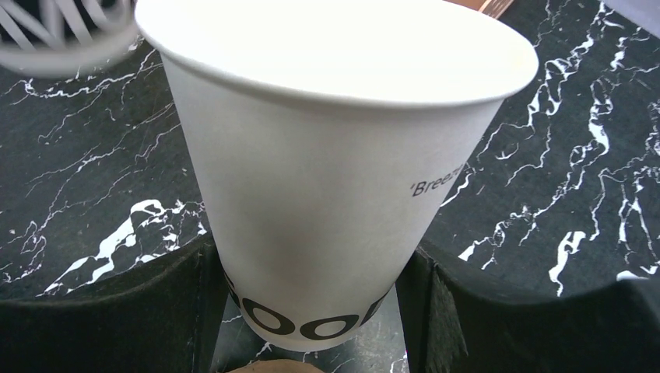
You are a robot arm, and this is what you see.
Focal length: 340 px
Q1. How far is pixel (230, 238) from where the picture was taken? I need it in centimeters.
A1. 8.4 centimeters.

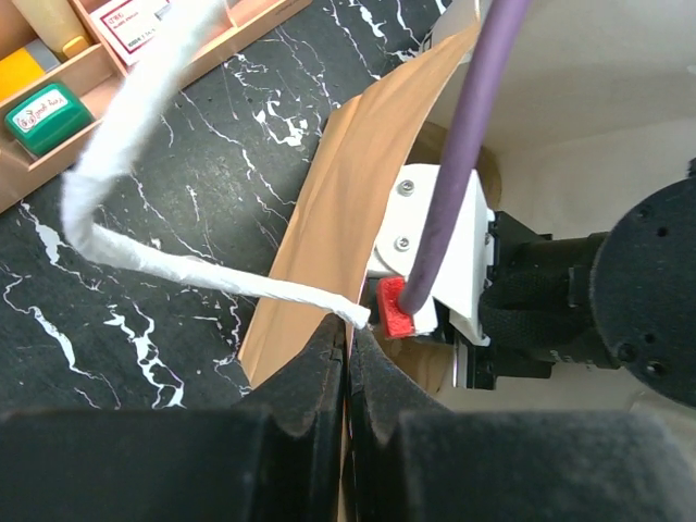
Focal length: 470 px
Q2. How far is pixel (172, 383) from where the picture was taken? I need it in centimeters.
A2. 35.2 centimeters.

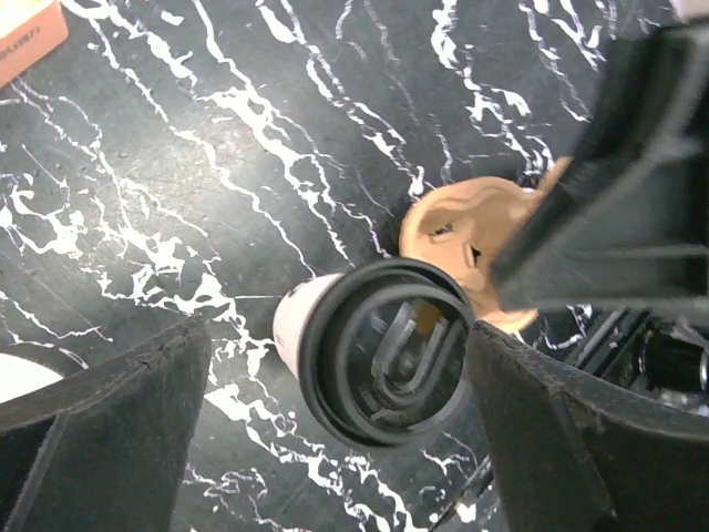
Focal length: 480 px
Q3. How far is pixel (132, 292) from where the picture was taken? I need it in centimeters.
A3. 27.2 centimeters.

